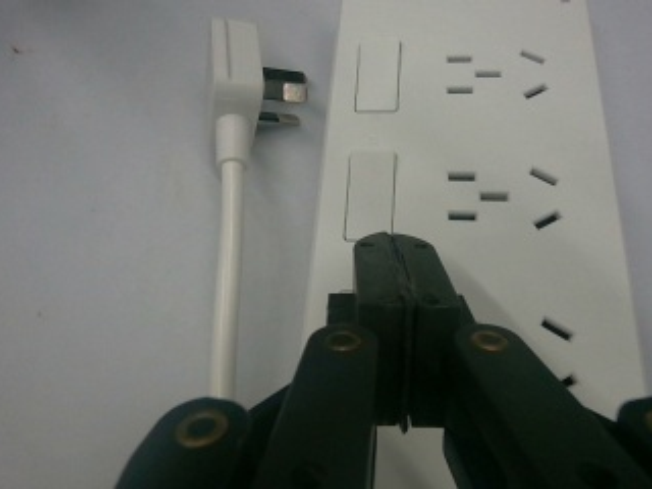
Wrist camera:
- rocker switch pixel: [369, 196]
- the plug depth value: 141 mm
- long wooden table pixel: not in this picture
